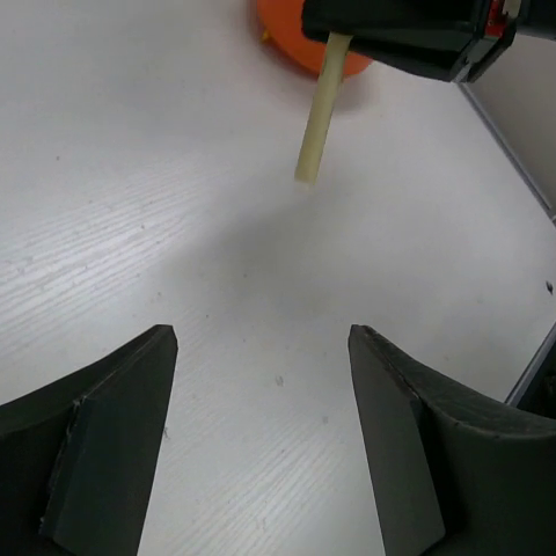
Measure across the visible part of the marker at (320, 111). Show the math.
True size ≈ 7.5 cm
Edge pixels: (303, 182), (340, 35)
Size in the image = √((340 − 303)² + (182 − 35)²) = 152 px
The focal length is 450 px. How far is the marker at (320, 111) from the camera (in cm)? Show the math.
Depth = focal length × true size / size in the image = 450 × 7.5 / 152 = 22.2 cm
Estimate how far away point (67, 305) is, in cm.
28.1
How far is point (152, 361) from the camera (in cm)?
12.2
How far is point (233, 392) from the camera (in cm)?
31.2
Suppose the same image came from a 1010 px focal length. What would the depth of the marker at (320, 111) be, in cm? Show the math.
Depth = focal length × true size / size in the image = 1010 × 7.5 / 152 = 49.8 cm
